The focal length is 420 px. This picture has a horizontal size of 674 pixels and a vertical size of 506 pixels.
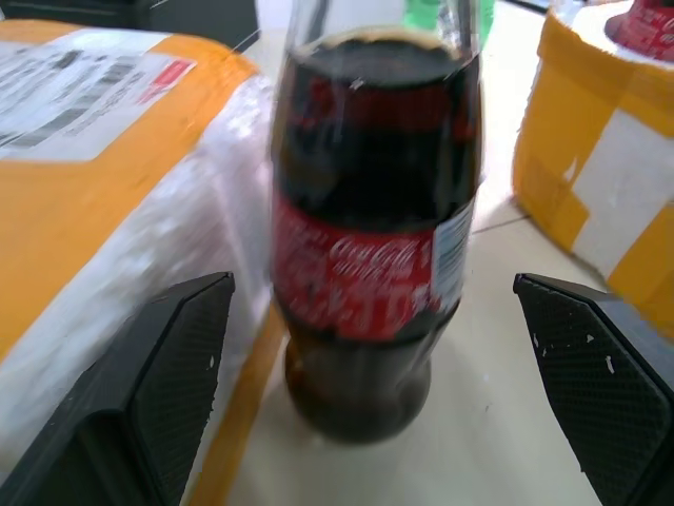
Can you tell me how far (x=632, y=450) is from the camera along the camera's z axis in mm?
63

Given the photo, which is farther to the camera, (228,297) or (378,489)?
(378,489)

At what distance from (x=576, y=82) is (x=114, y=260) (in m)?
0.20

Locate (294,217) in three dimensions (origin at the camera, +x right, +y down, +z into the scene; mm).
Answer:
(-10, -9, 96)

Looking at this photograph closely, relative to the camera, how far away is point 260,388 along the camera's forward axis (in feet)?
0.52

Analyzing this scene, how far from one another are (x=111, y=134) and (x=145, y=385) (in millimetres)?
97

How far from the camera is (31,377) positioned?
7.4cm

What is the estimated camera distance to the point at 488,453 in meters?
0.14

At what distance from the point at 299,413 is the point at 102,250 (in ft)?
0.31

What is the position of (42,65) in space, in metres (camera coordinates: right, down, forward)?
(-0.117, -0.075, 0.162)

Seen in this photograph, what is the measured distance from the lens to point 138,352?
6.5cm

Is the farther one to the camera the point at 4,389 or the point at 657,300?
the point at 657,300

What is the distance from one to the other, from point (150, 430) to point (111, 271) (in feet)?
0.14

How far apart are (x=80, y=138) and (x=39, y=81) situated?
0.05 meters

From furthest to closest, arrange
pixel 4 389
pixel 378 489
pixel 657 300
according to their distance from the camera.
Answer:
pixel 657 300 > pixel 378 489 > pixel 4 389

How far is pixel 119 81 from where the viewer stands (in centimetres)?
15.0

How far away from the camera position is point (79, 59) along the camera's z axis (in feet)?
0.54

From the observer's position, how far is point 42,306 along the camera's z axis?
0.08 meters

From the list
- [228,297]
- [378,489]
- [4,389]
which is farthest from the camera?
[378,489]

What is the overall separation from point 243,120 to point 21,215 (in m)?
0.07

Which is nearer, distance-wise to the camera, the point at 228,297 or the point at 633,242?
the point at 228,297

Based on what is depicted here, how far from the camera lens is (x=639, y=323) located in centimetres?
7.1

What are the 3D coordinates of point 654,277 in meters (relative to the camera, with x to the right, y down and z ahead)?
(0.136, 0.010, 0.176)
